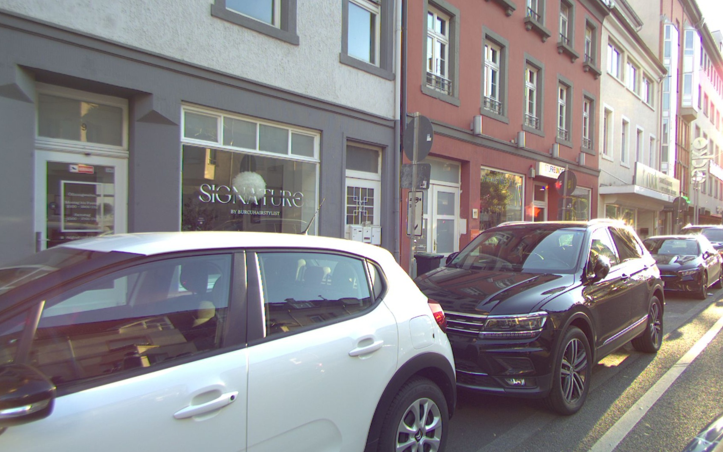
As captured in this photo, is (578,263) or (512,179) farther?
(512,179)

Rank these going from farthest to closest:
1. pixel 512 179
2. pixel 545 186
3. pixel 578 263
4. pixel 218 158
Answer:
pixel 545 186
pixel 512 179
pixel 218 158
pixel 578 263

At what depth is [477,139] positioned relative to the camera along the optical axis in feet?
34.7

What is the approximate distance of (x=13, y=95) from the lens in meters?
4.64

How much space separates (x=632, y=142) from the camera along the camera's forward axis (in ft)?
63.9

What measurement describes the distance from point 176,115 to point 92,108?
3.47 ft

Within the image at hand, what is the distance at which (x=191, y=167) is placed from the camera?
1116 centimetres

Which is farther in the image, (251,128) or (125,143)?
(251,128)

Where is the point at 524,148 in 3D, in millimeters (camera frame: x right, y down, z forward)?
(4755, -2180, 12171)

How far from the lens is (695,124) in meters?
29.1

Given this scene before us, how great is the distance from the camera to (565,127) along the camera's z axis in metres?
14.7

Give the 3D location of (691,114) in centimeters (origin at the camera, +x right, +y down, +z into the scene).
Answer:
(2220, -716, 2776)

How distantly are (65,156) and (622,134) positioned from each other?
67.0 feet

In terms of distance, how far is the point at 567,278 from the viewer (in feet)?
11.8

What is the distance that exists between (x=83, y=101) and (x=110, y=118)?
346 mm

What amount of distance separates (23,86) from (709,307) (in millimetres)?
11523

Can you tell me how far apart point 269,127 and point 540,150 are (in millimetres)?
9136

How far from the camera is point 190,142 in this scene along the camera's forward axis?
5.95 metres

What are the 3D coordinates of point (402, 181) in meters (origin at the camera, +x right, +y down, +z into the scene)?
(0.58, -0.59, 5.82)

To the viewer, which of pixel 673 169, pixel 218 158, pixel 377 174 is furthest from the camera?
pixel 673 169

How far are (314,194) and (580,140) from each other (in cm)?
1179

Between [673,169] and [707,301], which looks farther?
[673,169]

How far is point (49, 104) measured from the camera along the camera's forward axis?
5285 millimetres
